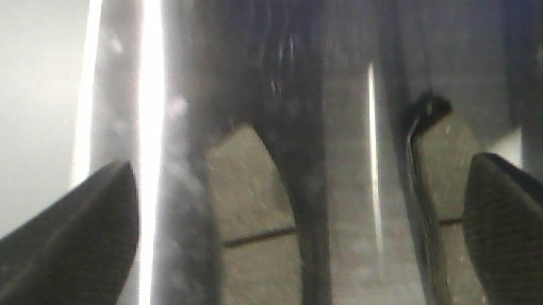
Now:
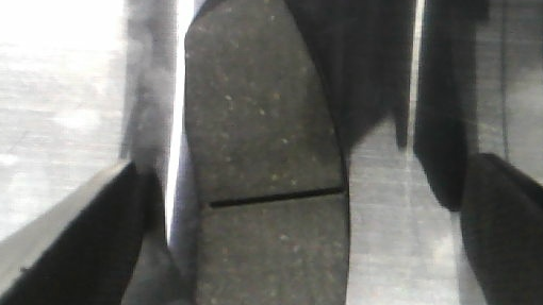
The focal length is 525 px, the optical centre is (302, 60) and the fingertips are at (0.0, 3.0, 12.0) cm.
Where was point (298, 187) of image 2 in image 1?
[273, 231]
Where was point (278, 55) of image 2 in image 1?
[257, 163]
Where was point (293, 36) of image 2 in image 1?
[263, 153]
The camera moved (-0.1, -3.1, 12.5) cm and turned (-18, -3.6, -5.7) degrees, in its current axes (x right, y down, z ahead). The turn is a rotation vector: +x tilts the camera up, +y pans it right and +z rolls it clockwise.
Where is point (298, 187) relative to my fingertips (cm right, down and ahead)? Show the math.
Match in image 1: (273, 231)
Lens distortion: small
Without the rotation = (273, 231) rotated by (18, 3.6, 5.7) degrees = (299, 59)
Shift in y = 59 - 187 = -128 px
Pixels from centre = 59 - 60 = -1 px
Depth = (focal length * move down - pixels from centre * move ahead) / shift = (525 * (-3.1) - (-1) * 12.5) / (-128) = (-1627.5 - (-12.5)) / (-128) = -1615 / (-128) = 12.6 cm
Right of the camera = (x - centre x) * depth / focal length = (298 - 302) * 12.6 / 525 = -0.1 cm
Down from the camera = (y - centre y) * depth / focal length = (187 - 60) * 12.6 / 525 = 3.0 cm
Offset = (right, down, depth) - fingertips = (-0.1, 3.0, 12.6) - (0.0, 3.0, 12.0) = (-0.1, 0.0, 0.6) cm
If I closed now, would that point be between the fingertips? maybe
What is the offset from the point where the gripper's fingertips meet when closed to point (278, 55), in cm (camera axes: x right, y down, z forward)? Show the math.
Match in image 1: (257, 163)
Lens distortion: small
Without the rotation = (257, 163) rotated by (18, 3.6, 5.7) degrees = (289, -7)
Shift in y = -7 - 55 = -62 px
Pixels from centre = -7 - 60 = -67 px
Depth = (focal length * move down - pixels from centre * move ahead) / shift = (525 * (-3.1) - (-67) * 12.5) / (-62) = (-1627.5 - (-837.5)) / (-62) = -790 / (-62) = 12.7 cm
Right of the camera = (x - centre x) * depth / focal length = (278 - 302) * 12.7 / 525 = -0.6 cm
Down from the camera = (y - centre y) * depth / focal length = (55 - 60) * 12.7 / 525 = -0.1 cm
Offset = (right, down, depth) - fingertips = (-0.6, -0.1, 12.7) - (0.0, 3.0, 12.0) = (-0.6, -3.1, 0.7) cm
If I closed now, would that point be between the fingertips? no
